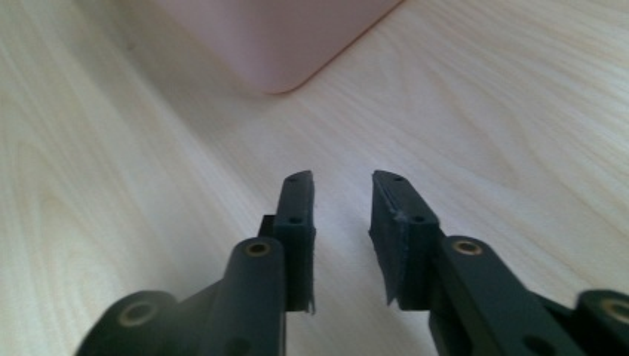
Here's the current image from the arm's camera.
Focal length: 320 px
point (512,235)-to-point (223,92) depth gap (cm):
4.9
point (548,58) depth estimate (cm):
15.5
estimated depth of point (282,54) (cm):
14.3
